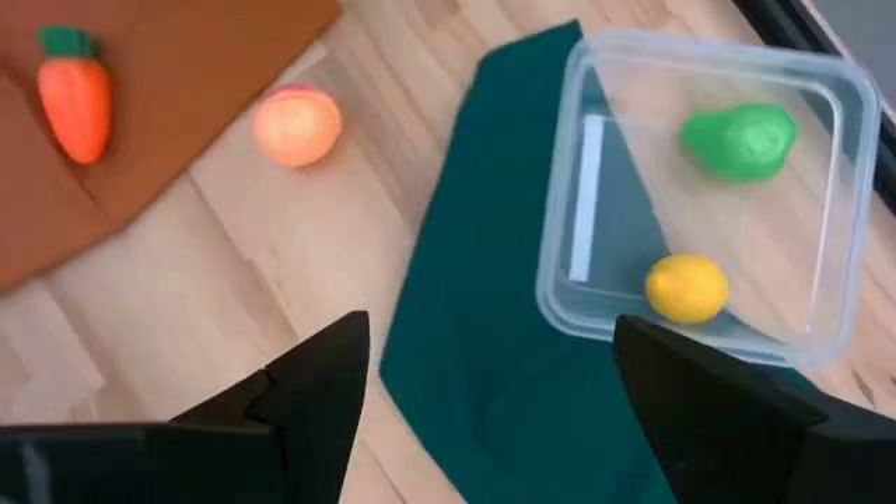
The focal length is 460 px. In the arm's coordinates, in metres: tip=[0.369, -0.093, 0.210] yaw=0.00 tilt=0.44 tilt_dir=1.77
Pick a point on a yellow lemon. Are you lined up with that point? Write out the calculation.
Yellow lemon: at (686, 287)
Spot straight below the gripper: (488, 305)
Gap right in the picture ≈ 0.116 m
Gap up in the picture ≈ 0.012 m
Picture right, in the arm's axes = (cos(yaw), sin(yaw)) = (cos(0.00), sin(0.00)) = (1.000, 0.000)
Picture up, in the arm's axes = (-sin(yaw), cos(yaw)) = (0.000, 1.000)
Move = gap right × picture right + gap up × picture up = 0.116 × (1.000, 0.000) + 0.012 × (0.000, 1.000) = (0.116, 0.012) m
Target = tip + move = (0.369, -0.093) + (0.116, 0.012) = (0.485, -0.081) m
Length of the move = √(0.116² + 0.012²) = 0.117 m
Lined up (within 0.02 m)? 0.117 ≥ 0.02, so no
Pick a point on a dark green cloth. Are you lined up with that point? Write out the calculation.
Dark green cloth: at (490, 322)
Spot straight below the gripper: (488, 305)
Gap right in the picture ≈ 0.001 m
Gap up in the picture ≈ -0.011 m
Picture right, in the arm's axes = (cos(yaw), sin(yaw)) = (cos(0.00), sin(0.00)) = (1.000, 0.000)
Picture up, in the arm's axes = (-sin(yaw), cos(yaw)) = (0.000, 1.000)
Move = gap right × picture right + gap up × picture up = 0.001 × (1.000, 0.000) + (-0.011) × (0.000, 1.000) = (0.001, -0.011) m
Target = tip + move = (0.369, -0.093) + (0.001, -0.011) = (0.370, -0.104) m
Length of the move = √(0.001² + (-0.011)²) = 0.011 m
Lined up (within 0.02 m)? 0.011 < 0.02, so yes
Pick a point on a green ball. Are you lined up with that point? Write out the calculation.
Green ball: at (739, 140)
Spot straight below the gripper: (488, 305)
Gap right in the picture ≈ 0.149 m
Gap up in the picture ≈ 0.099 m
Picture right, in the arm's axes = (cos(yaw), sin(yaw)) = (cos(0.00), sin(0.00)) = (1.000, 0.000)
Picture up, in the arm's axes = (-sin(yaw), cos(yaw)) = (0.000, 1.000)
Move = gap right × picture right + gap up × picture up = 0.149 × (1.000, 0.000) + 0.099 × (0.000, 1.000) = (0.149, 0.099) m
Target = tip + move = (0.369, -0.093) + (0.149, 0.099) = (0.518, 0.006) m
Length of the move = √(0.149² + 0.099²) = 0.179 m
Lined up (within 0.02 m)? 0.179 ≥ 0.02, so no
